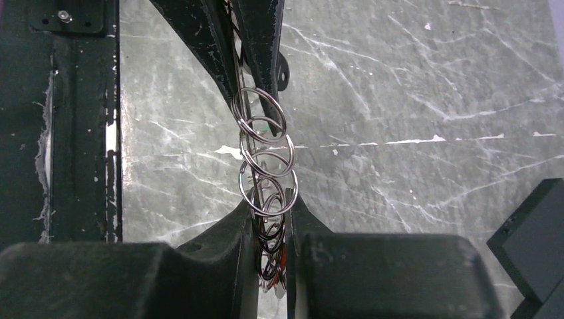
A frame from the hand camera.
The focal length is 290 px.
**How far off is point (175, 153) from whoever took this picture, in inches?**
Approximately 13.1in

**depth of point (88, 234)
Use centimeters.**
Approximately 29.8cm

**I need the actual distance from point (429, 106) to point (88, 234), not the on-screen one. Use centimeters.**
Approximately 46.3cm

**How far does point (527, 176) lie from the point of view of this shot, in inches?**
Approximately 17.7in

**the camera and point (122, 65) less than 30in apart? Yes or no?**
Yes

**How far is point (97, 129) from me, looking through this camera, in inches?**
Approximately 12.4in

